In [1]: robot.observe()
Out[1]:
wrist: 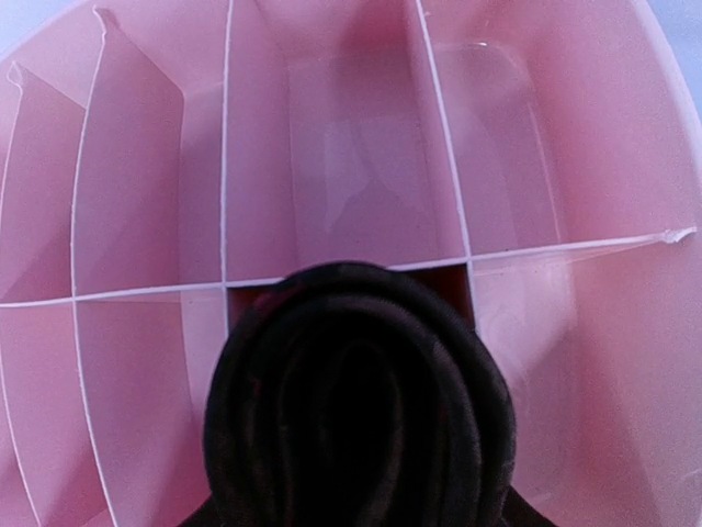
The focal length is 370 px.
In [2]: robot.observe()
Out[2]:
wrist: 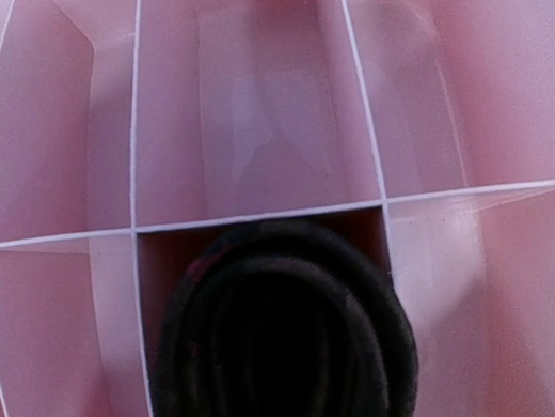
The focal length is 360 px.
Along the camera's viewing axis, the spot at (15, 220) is 10.2 centimeters out.
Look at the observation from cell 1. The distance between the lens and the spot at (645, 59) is 7.8 centimeters.
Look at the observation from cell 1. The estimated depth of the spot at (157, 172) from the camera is 13.6 centimeters.
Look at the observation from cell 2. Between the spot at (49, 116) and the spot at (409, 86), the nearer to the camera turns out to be the spot at (49, 116).
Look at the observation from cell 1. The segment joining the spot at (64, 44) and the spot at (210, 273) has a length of 12.4 centimeters.
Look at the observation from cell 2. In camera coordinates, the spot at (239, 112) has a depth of 15.0 centimeters.
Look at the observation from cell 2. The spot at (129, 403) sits 13.7 centimeters from the camera.
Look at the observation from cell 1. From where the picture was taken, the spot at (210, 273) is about 14.9 centimeters away.
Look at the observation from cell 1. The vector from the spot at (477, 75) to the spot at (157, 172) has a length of 14.8 centimeters.
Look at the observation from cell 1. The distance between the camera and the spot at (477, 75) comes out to 15.3 centimeters.
